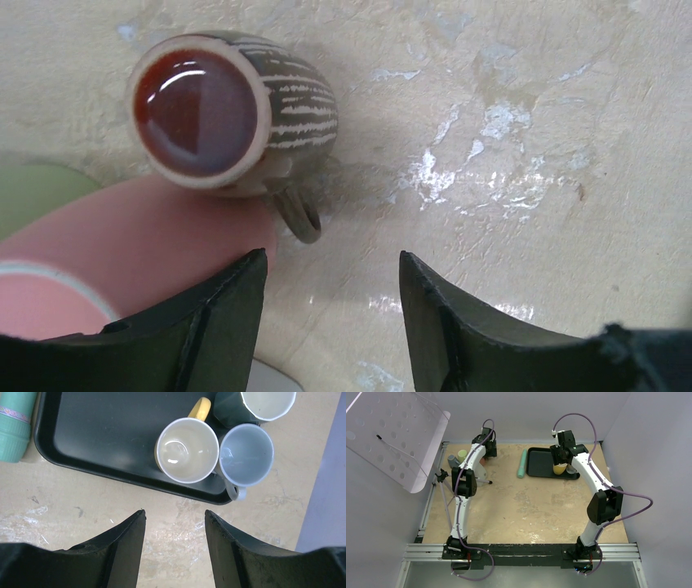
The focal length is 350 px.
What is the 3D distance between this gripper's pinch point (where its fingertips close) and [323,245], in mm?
45

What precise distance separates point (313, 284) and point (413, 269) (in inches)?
3.74

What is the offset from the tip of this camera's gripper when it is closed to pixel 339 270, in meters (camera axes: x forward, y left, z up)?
(0.047, -0.001, -0.016)

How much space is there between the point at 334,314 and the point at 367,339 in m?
0.025

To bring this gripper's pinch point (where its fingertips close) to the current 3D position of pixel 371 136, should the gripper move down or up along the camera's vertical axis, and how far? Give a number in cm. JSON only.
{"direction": "up", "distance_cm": 5.6}

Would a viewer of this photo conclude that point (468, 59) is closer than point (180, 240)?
No

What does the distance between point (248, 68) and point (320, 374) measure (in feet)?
0.594

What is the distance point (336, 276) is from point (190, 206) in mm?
92

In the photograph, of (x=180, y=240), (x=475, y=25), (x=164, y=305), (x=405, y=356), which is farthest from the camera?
(x=405, y=356)

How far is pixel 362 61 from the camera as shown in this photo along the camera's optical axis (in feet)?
0.566

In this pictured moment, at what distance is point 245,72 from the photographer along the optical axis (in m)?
0.093

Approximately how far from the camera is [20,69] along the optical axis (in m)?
0.177

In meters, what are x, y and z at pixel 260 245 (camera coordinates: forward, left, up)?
(0.163, 0.043, -0.022)

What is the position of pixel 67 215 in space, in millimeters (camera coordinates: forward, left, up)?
(108, 88, -5)

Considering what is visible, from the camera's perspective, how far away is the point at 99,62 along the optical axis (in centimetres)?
17.6

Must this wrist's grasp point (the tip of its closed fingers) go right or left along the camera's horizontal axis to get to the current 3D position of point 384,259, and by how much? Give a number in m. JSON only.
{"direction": "right", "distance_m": 0.026}

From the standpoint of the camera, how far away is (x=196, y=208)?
0.134 metres

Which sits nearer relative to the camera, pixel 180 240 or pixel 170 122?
pixel 170 122

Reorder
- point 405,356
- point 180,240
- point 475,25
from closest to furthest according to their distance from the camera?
point 180,240 < point 475,25 < point 405,356

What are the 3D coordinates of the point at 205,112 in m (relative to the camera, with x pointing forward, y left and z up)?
(0.096, 0.040, 0.024)

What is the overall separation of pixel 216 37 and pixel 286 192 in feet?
0.265

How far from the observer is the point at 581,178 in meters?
0.181

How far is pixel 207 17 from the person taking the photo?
170 millimetres

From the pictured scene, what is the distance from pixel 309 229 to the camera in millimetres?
183

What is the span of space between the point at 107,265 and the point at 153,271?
0.040ft

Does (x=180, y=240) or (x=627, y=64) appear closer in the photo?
(x=180, y=240)

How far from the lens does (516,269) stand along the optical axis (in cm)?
19.2
